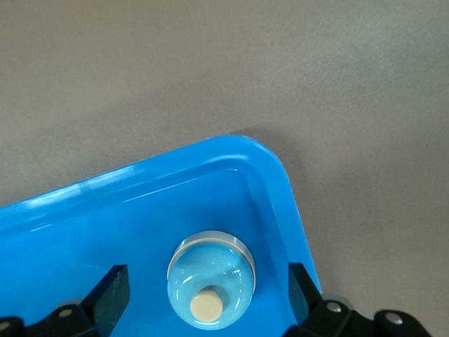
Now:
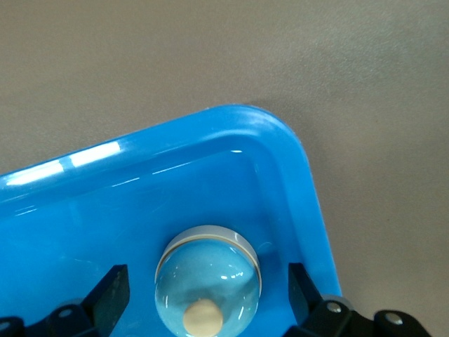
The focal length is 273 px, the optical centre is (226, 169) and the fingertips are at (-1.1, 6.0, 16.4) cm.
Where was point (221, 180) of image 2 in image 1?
[220, 194]
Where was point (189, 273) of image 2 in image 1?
[195, 270]
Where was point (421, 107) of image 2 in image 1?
[385, 131]
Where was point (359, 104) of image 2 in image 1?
[333, 129]
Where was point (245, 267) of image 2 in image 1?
[241, 265]
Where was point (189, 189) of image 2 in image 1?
[193, 202]
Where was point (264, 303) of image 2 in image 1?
[259, 296]
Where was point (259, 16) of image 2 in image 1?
[249, 60]
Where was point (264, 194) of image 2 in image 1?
[257, 204]
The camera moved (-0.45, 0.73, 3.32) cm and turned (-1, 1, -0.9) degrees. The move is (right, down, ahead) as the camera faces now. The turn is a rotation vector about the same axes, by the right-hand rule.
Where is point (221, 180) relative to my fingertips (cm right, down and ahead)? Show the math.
Same point in image 1: (220, 194)
Lens distortion: small
Corrected for the turn = (220, 194) rotated by (1, -1, 0.9) degrees = (215, 189)
Shift in y = 189 - 180 = 9 px, too small to triangulate
Estimated depth: about 16.0 cm
Right of the camera = (x - centre x) * depth / focal length = (221 - 226) * 16.0 / 273 = -0.3 cm
Down from the camera = (y - centre y) * depth / focal length = (180 - 169) * 16.0 / 273 = 0.6 cm
Offset = (right, down, depth) - fingertips = (-0.3, 0.6, 16.0) - (-1.1, 6.0, 16.4) = (0.8, -5.4, -0.4) cm
If I closed now, would that point be between the fingertips? no
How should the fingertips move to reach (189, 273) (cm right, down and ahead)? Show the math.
Same point in image 1: (195, 270)
Lens distortion: small
Corrected for the turn = (195, 270) rotated by (1, -1, 0.9) degrees = (189, 264)
Shift in y = 264 - 273 = -9 px, too small to triangulate
Estimated depth: about 13.8 cm
Right of the camera = (x - centre x) * depth / focal length = (189 - 226) * 13.8 / 273 = -1.9 cm
Down from the camera = (y - centre y) * depth / focal length = (273 - 169) * 13.8 / 273 = 5.3 cm
Offset = (right, down, depth) - fingertips = (-1.9, 5.3, 13.8) - (-1.1, 6.0, 16.4) = (-0.8, -0.7, -2.6) cm
If I closed now, would that point be between the fingertips? yes
